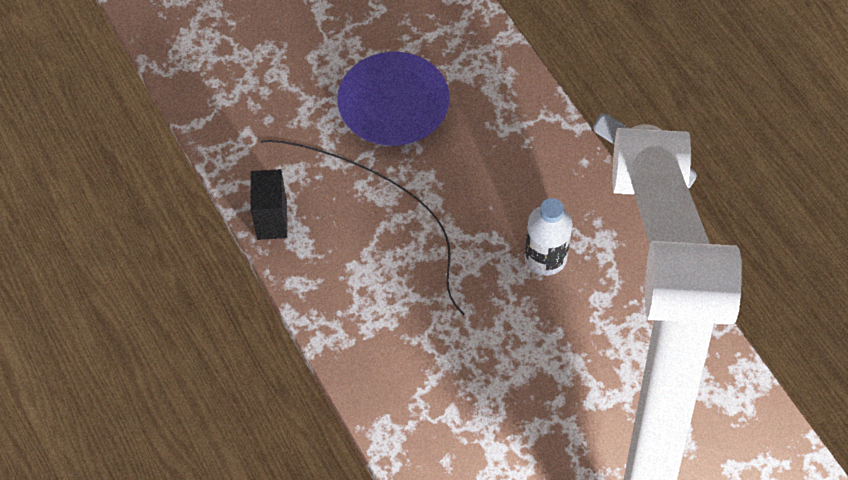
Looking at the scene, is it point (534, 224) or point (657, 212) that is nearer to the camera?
point (657, 212)

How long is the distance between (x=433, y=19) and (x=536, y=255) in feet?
1.48

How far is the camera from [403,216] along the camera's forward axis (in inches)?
83.04

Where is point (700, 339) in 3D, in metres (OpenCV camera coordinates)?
(0.259, 0.093, 1.411)

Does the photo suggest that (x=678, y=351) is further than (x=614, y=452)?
No

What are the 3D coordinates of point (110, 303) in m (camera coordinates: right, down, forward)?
(-0.621, 0.126, 2.979)

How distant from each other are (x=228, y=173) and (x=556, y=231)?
19.34 inches

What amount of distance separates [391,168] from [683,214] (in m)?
0.75

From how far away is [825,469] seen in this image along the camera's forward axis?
1.93 metres

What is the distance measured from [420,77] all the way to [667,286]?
0.93 m

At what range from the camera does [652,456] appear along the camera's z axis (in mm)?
1554

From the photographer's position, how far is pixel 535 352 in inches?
79.10

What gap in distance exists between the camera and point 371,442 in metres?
1.95

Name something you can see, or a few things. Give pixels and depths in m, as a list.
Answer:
- box (268, 204): 2.025 m
- plate (393, 98): 2.198 m

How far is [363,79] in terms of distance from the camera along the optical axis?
7.238ft

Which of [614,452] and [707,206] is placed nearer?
[614,452]

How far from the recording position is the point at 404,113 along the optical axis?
2.19m

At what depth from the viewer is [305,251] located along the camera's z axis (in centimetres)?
208.5
